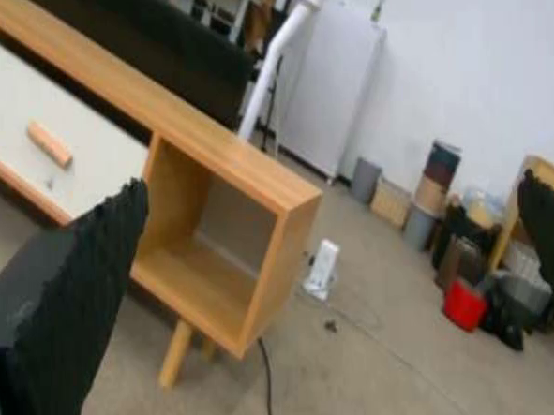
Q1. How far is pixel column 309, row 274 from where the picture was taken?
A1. Approximately 184.7 cm.

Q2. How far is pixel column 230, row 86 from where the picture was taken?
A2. Approximately 123.0 cm.

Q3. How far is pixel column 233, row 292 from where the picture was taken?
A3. Approximately 108.6 cm.

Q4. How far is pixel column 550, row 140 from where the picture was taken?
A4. Approximately 348.7 cm.

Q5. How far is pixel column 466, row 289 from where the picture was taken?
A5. Approximately 226.1 cm.

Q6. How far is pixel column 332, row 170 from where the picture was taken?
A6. Approximately 375.9 cm.

